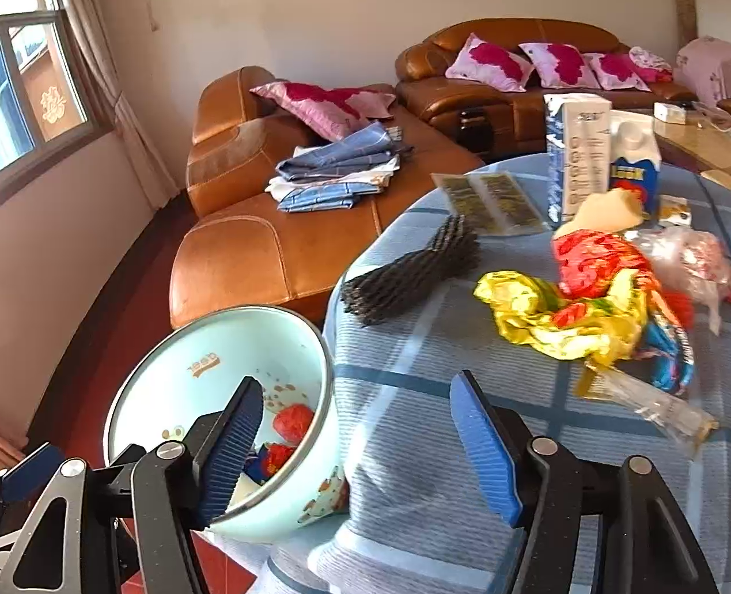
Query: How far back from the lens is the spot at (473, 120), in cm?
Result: 160 cm.
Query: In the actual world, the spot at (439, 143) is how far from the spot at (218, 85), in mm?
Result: 1054 mm.
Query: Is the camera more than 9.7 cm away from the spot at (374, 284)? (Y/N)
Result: Y.
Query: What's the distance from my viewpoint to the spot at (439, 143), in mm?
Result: 1155 mm.
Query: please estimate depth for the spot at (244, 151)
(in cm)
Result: 111 cm.
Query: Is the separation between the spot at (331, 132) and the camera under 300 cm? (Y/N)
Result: Y.
